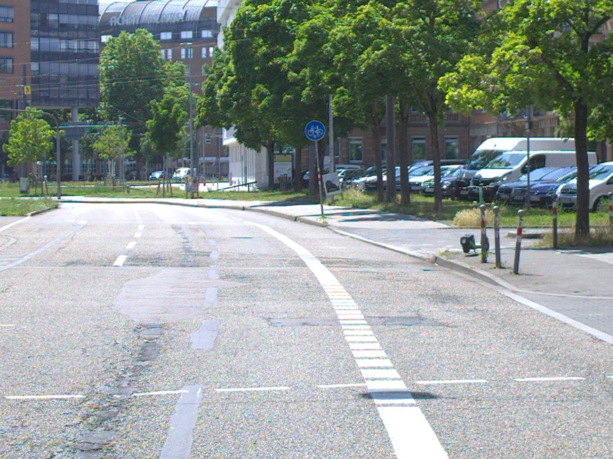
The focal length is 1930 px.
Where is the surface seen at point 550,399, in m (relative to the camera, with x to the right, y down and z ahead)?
(1.58, 1.09, 12.54)

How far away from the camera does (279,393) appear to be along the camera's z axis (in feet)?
41.8

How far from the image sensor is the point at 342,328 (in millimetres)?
18035

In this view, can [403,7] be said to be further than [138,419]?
Yes

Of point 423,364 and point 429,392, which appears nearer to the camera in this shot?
point 429,392

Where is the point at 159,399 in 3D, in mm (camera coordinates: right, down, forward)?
(-949, 1093, 12502)

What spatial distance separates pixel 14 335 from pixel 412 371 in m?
4.56

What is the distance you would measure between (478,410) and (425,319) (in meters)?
7.42

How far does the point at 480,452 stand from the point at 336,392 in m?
2.74

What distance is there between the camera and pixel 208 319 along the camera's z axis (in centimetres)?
1918

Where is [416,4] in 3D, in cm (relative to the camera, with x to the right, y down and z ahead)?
(326, -666, 5717)

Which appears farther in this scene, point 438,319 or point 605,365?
point 438,319

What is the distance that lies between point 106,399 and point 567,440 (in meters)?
3.29

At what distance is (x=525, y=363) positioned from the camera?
1465 centimetres

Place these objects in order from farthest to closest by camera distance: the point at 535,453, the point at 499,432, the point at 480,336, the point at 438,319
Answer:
the point at 438,319, the point at 480,336, the point at 499,432, the point at 535,453

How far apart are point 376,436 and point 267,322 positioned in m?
8.17

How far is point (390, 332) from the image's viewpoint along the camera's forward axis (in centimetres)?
1759

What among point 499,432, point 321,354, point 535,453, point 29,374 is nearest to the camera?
point 535,453

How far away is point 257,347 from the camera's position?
1604 cm

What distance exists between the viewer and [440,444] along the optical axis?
10559 mm

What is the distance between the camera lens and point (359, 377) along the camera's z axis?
13.8 meters

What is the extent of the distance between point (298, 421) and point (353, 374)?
2562mm

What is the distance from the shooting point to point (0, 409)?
39.6 ft
